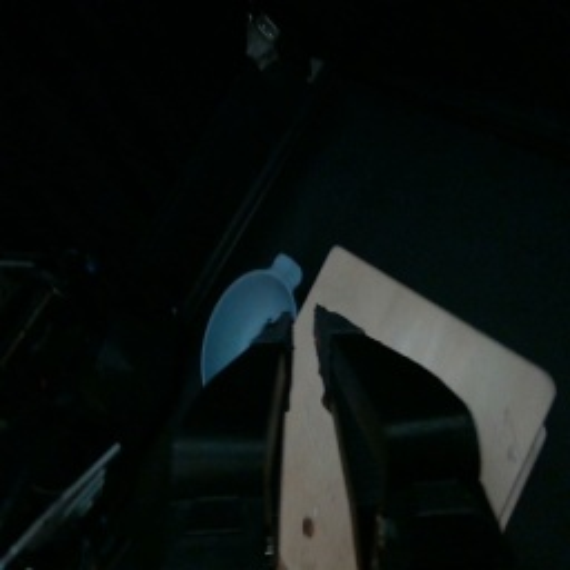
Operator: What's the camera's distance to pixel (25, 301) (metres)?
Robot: 0.377m.
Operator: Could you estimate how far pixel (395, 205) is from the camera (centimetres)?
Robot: 38.7cm.
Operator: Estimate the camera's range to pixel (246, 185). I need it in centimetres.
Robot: 51.9cm.
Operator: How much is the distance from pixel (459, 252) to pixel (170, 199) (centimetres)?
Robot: 46.2cm.
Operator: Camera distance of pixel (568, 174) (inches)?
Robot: 11.8in.
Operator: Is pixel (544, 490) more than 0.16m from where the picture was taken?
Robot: Yes.
